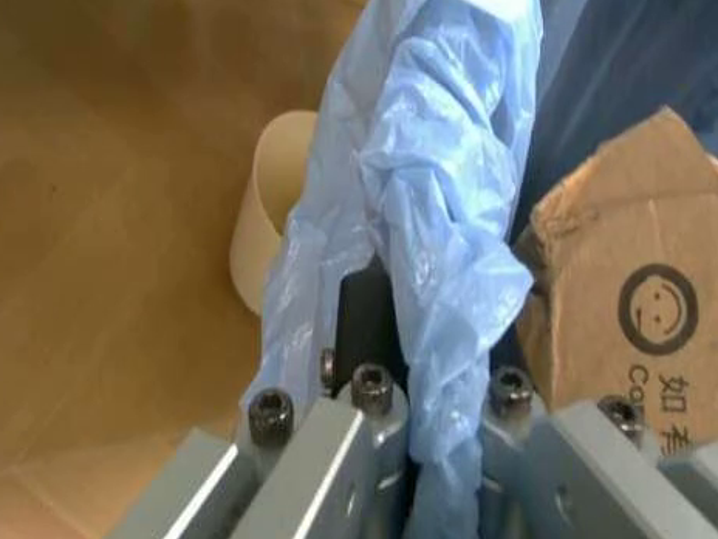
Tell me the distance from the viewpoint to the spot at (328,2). 1.365 m
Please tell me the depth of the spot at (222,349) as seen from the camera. 0.931 m
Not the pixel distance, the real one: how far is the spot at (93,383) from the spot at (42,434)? 0.087 m
